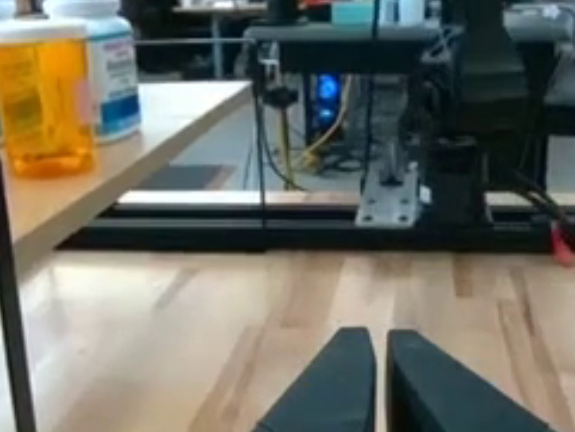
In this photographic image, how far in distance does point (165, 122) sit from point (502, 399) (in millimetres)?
410

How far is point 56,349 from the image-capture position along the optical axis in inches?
20.06

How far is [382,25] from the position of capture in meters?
1.061

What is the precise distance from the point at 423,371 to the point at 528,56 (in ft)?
3.363

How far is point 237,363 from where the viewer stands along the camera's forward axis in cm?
47.9

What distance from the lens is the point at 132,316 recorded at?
553 millimetres

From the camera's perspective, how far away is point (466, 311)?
0.534 metres

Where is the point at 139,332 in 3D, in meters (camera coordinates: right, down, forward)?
(-0.100, 0.079, 0.527)

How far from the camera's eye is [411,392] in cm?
8.5

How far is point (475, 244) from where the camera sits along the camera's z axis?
0.640 metres

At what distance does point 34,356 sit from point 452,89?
1.168 ft

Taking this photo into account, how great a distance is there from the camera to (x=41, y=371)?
0.482m

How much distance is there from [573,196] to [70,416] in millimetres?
504

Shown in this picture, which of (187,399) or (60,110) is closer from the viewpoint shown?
(60,110)

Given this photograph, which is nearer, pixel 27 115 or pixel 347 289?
pixel 27 115

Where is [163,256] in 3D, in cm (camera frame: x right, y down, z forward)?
(-10.6, 3.5, 66.9)

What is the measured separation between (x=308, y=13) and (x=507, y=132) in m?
0.646

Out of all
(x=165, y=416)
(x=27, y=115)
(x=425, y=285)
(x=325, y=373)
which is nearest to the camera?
(x=325, y=373)

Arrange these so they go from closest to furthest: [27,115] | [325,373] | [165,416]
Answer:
[325,373] → [27,115] → [165,416]

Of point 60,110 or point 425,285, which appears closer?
point 60,110

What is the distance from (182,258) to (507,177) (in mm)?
281

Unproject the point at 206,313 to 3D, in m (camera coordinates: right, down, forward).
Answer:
(-0.057, 0.070, 0.551)

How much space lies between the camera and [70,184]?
33.9 centimetres
